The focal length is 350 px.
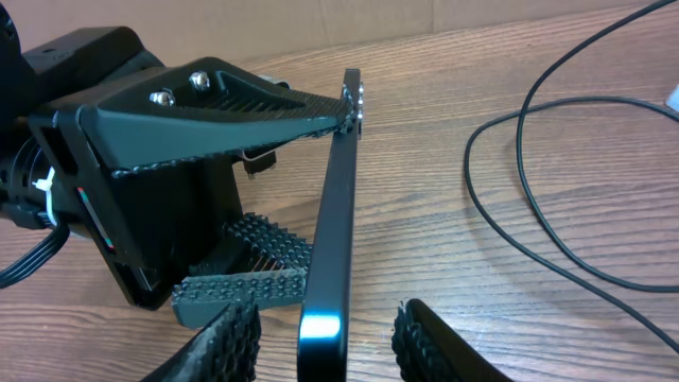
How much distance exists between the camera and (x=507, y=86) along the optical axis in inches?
15.68

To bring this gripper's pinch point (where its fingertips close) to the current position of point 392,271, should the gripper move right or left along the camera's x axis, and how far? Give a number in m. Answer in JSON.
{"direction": "right", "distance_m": 0.052}

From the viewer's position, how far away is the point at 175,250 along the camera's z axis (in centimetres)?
15.7

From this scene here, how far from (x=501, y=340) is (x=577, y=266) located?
9.1cm

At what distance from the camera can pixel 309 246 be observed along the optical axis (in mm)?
181

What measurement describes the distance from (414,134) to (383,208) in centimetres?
10.0

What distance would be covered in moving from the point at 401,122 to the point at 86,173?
34.0 centimetres

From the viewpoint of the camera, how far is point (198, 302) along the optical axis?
0.149 m

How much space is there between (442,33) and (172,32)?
1.283ft

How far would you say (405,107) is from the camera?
1.363ft

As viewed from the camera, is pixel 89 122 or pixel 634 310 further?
pixel 634 310

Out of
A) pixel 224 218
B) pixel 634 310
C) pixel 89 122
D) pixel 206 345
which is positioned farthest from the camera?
pixel 634 310

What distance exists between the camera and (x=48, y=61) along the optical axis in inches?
6.65

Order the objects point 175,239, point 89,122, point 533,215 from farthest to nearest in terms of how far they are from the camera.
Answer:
point 533,215 → point 175,239 → point 89,122

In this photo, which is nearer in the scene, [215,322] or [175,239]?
[215,322]

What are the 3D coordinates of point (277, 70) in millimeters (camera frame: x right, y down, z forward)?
(-87, -176, 506)

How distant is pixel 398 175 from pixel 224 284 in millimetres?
250

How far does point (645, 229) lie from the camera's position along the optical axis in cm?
29.0

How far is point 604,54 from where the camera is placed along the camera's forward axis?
0.392 meters

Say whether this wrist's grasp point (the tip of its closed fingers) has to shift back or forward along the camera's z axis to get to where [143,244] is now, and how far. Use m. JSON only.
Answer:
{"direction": "forward", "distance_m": 0.041}

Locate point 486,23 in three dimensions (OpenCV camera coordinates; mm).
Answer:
(201, -223, 458)

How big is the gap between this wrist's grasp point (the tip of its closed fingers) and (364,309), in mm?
226

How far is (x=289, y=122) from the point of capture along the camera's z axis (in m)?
0.111

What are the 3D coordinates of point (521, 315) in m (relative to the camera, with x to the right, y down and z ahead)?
(0.151, 0.102, 0.278)

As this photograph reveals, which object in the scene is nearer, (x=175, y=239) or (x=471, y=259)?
(x=175, y=239)

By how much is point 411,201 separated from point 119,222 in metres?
0.274

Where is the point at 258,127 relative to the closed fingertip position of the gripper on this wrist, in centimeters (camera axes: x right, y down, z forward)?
(-2.5, -5.5, 1.5)
